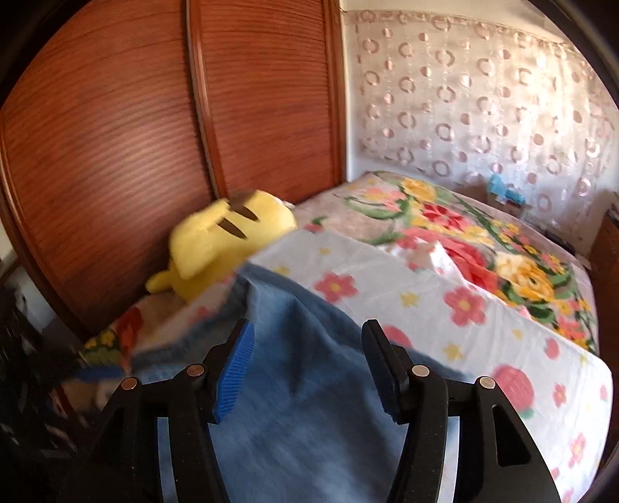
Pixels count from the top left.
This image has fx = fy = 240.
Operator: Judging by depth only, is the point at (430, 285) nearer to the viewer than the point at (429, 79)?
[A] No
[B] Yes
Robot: B
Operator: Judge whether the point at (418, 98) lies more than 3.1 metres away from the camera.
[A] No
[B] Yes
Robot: A
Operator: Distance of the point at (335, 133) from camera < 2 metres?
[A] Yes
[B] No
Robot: A
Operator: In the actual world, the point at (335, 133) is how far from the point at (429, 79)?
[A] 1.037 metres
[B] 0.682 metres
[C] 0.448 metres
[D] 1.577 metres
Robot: A
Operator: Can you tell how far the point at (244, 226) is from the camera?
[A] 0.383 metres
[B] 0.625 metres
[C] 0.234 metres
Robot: B
